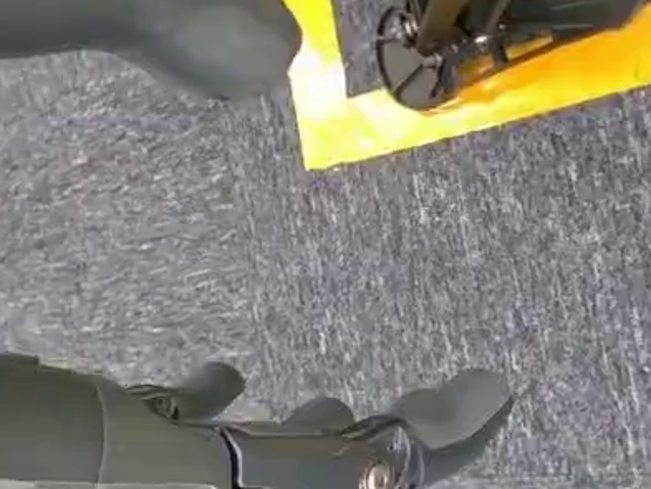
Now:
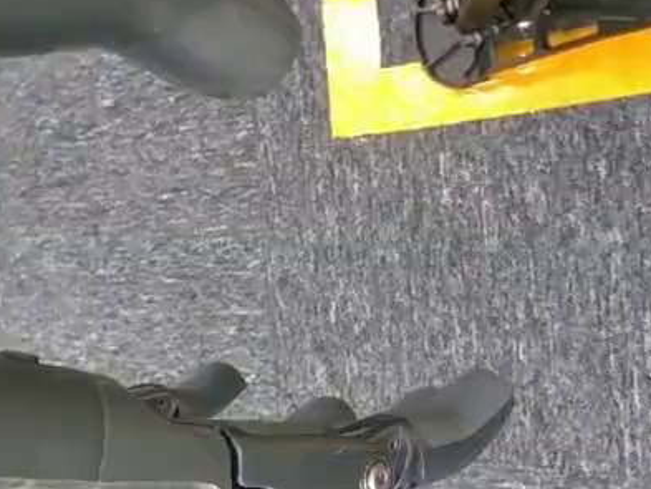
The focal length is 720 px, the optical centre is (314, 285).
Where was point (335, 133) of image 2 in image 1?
[308, 166]
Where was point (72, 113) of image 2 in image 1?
[45, 174]
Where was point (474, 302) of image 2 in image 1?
[463, 317]
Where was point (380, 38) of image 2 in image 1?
[344, 70]
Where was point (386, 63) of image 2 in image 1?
[353, 93]
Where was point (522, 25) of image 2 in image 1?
[480, 41]
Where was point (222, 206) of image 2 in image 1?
[203, 250]
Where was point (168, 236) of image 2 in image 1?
[151, 285]
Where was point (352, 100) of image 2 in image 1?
[322, 132]
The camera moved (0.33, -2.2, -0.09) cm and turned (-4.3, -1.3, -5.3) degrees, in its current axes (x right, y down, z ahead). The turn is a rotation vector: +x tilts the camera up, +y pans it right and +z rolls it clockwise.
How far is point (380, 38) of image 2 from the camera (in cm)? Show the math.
Same point in image 1: (344, 70)
Lens distortion: small
With the camera's turn undone = (344, 70) rotated by (4.3, 1.3, 5.3) degrees = (384, 14)
Shift in y = 14 - 38 = -24 px
Pixels from centre = 14 - 285 = -271 px
Depth = (focal length * move down - pixels from centre * move ahead) / shift = (720 * (-2.2) - (-271) * (-0.09)) / (-24) = (-1584 - 24.39) / (-24) = -1608.39 / (-24) = 67.0 cm
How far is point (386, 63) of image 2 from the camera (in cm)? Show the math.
Same point in image 1: (353, 93)
Lens distortion: small
With the camera's turn undone = (353, 93) rotated by (4.3, 1.3, 5.3) degrees = (391, 39)
Shift in y = 39 - 63 = -24 px
Pixels from centre = 39 - 285 = -246 px
Depth = (focal length * move down - pixels from centre * move ahead) / shift = (720 * (-2.2) - (-246) * (-0.09)) / (-24) = (-1584 - 22.14) / (-24) = -1606.14 / (-24) = 66.9 cm
